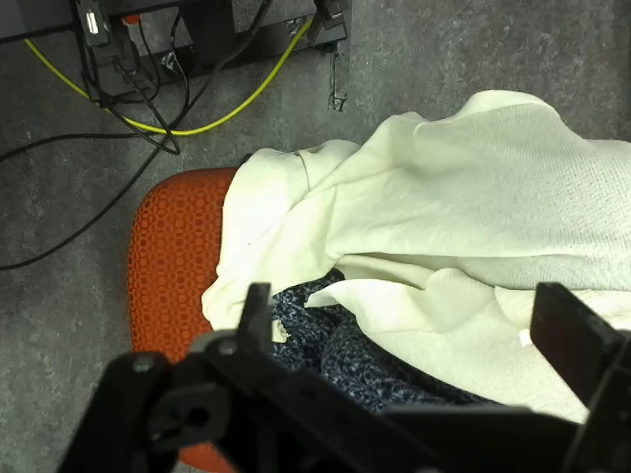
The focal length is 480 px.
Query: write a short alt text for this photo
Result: a cream cloth and a dark speckled one lie draped over a red-orange padded seat, with loose cables on the grey floor nearby.
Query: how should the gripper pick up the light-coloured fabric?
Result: pinch a raised fold and lift slowly so it doesn't drag the dark fabric along with it.
Query: Depth of the spot at pixel x=403, y=277 from the viewer, in meters?
Result: 0.564 m
Query: Which one's further back, the spot at pixel x=118, y=132 or the spot at pixel x=447, y=285?
Result: the spot at pixel x=118, y=132
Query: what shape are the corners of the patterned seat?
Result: rounded
Query: How much distance separates the camera from the cream cloth at pixel x=475, y=198, in meters?
Result: 0.483 m
